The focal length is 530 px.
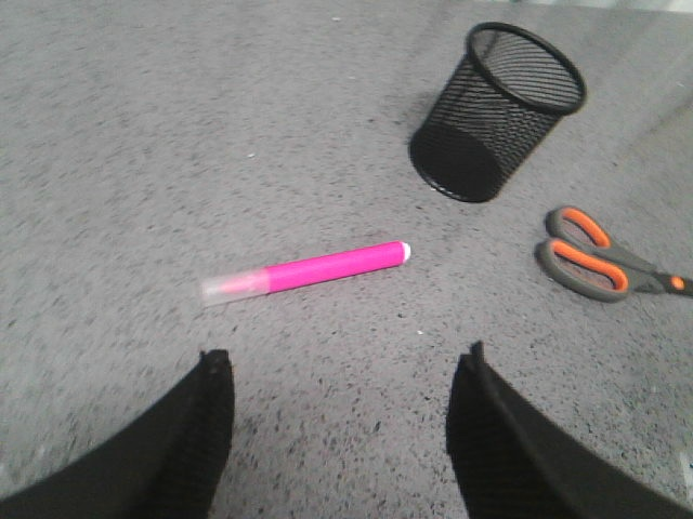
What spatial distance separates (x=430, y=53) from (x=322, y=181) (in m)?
0.215

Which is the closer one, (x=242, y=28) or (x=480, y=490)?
(x=480, y=490)

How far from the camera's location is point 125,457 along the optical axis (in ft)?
0.237

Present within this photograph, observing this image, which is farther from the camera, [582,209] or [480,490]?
[582,209]

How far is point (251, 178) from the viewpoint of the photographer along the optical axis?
347mm

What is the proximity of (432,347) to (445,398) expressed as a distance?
3.0 cm

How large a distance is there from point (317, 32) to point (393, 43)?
0.074 metres

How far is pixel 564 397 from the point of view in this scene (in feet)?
1.065

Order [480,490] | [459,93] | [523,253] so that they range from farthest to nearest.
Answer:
[523,253] → [459,93] → [480,490]

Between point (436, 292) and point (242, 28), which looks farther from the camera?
point (242, 28)

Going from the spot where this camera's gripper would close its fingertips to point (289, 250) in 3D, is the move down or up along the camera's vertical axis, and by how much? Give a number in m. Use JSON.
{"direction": "up", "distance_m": 0.026}

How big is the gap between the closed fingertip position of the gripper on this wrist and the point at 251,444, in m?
0.157

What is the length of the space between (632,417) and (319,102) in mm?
303

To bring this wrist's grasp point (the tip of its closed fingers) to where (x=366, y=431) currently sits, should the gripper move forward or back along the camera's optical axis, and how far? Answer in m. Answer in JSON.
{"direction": "forward", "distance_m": 0.158}

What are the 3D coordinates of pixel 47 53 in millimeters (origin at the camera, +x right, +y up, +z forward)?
(-196, 121, 352)

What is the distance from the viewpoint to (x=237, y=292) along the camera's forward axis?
11.32 inches

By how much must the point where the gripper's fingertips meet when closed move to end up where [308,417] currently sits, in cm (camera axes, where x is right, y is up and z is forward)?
(-1.9, -5.7, 15.2)

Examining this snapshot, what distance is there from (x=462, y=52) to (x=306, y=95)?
7.59 inches

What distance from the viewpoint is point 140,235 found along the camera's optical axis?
0.297 m

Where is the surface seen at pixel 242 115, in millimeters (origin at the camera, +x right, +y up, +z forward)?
(-74, 87, 378)

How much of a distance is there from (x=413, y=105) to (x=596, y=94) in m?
0.231

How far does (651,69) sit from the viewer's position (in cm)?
62.8

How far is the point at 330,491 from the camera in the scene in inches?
9.93

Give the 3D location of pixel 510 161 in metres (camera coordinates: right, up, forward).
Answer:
(0.113, 0.053, 0.370)

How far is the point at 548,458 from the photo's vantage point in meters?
0.075

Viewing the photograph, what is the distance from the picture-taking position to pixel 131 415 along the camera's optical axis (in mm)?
243

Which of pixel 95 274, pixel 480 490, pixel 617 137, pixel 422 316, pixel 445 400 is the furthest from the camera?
pixel 617 137
